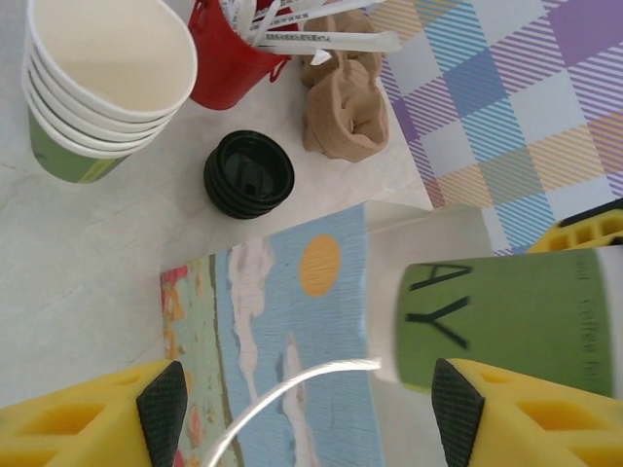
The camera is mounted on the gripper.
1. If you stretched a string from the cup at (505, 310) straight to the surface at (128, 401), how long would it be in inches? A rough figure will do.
6 inches
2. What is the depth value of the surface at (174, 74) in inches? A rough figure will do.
9 inches
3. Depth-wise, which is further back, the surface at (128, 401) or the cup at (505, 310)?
the cup at (505, 310)
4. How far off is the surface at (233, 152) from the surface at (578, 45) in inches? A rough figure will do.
21 inches
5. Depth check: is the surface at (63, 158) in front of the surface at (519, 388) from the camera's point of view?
no
